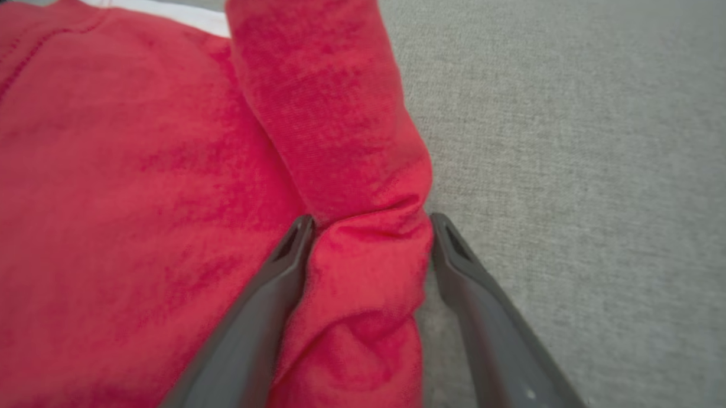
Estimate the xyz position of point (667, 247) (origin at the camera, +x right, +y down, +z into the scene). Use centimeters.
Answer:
(9.7, 1.4, 8.9)

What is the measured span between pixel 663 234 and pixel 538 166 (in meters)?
0.04

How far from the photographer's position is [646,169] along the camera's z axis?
10.4 cm

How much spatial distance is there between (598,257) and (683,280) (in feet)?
0.08

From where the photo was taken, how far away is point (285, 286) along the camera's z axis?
0.260 feet

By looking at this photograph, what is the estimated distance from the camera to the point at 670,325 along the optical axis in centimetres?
7.9

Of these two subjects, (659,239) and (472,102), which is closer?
(659,239)

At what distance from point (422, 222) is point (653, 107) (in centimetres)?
11.9

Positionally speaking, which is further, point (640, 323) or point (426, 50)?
point (426, 50)

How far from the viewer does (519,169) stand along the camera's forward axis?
109 mm

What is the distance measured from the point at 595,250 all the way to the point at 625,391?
3.9 centimetres

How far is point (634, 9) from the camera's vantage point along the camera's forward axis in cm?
16.9

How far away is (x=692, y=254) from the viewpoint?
0.287ft

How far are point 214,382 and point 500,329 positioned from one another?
6.1cm

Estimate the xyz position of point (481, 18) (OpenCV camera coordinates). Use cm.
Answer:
(7.1, -11.1, 17.1)

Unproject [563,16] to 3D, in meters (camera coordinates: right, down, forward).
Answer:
(0.120, -0.112, 0.168)

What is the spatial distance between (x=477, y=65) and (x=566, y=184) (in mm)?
75

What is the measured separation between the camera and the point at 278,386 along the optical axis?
0.07 meters

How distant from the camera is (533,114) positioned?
12.2cm

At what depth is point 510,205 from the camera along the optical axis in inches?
4.00

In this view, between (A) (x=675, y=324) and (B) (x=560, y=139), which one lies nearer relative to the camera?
(A) (x=675, y=324)

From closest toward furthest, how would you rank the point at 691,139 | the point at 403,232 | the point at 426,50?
the point at 403,232, the point at 691,139, the point at 426,50

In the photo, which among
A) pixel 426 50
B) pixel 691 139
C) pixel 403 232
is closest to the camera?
pixel 403 232
